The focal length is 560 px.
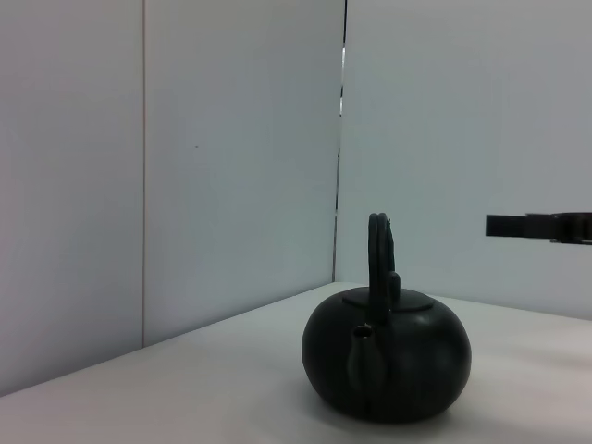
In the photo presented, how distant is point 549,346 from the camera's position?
0.630m

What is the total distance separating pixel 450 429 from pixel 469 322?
31.3 centimetres

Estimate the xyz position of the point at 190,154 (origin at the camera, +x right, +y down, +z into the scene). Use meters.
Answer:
(-0.110, -0.078, 0.625)

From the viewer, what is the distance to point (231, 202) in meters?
0.694

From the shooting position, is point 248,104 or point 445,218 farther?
point 445,218

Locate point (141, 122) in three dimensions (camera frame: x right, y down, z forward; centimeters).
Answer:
(-14.8, -10.2, 56.4)

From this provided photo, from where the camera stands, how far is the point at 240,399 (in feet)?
1.541

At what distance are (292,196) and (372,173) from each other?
157 millimetres

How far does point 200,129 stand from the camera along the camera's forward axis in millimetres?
635

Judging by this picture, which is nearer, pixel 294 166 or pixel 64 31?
pixel 64 31

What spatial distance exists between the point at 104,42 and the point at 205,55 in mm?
136

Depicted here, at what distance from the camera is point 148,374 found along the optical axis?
20.51 inches

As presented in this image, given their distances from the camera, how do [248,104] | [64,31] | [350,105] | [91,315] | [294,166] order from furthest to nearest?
1. [350,105]
2. [294,166]
3. [248,104]
4. [91,315]
5. [64,31]

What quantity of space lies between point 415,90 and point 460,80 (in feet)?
0.215

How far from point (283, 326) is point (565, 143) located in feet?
1.441

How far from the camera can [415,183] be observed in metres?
0.855

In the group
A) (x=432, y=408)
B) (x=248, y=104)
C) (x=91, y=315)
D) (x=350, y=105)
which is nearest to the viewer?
(x=432, y=408)

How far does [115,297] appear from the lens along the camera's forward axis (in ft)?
1.839

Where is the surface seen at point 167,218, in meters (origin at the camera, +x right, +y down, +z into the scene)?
(-0.131, -0.006, 0.607)

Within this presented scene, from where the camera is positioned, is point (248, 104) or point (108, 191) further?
point (248, 104)

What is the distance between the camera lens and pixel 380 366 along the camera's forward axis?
399 millimetres

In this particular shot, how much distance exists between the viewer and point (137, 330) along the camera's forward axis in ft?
1.930

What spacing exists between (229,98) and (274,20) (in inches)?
5.44
